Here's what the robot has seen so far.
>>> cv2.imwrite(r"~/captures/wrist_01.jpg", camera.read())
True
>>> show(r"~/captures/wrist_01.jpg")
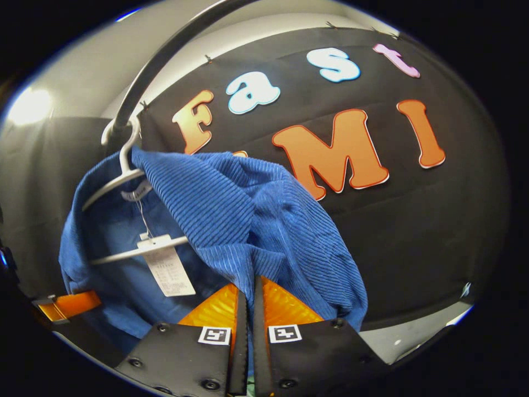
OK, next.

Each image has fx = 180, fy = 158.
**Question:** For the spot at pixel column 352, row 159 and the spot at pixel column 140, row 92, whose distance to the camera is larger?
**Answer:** The spot at pixel column 352, row 159 is farther.

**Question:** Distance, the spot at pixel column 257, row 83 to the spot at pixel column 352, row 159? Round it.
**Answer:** Just about 20 inches.

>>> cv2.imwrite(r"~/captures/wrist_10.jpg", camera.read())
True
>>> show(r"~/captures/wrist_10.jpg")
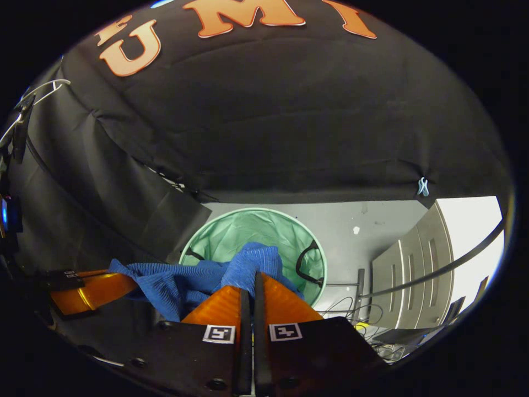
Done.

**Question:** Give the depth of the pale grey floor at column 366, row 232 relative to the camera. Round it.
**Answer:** Its depth is about 38 inches.

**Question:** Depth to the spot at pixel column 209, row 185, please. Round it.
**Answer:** Somewhere near 41 inches.

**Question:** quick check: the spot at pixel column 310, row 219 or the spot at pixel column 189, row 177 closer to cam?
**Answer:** I'd say the spot at pixel column 189, row 177.

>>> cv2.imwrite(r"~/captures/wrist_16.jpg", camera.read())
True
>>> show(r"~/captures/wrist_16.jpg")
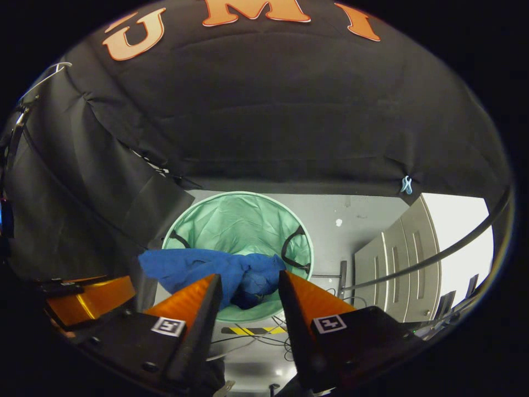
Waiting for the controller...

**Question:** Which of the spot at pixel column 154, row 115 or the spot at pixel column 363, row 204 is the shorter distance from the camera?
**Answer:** The spot at pixel column 154, row 115.

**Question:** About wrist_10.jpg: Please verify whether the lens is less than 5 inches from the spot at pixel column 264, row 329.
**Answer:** yes

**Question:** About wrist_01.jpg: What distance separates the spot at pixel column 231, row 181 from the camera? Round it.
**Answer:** The camera is 7 inches from the spot at pixel column 231, row 181.

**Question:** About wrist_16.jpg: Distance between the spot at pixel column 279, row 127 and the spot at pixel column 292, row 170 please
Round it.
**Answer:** 13 inches

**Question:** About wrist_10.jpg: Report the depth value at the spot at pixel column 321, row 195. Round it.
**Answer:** Close to 43 inches.

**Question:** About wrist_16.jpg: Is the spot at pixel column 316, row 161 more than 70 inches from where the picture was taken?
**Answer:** no

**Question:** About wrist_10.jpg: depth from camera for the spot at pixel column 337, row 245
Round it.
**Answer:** Maybe 38 inches.

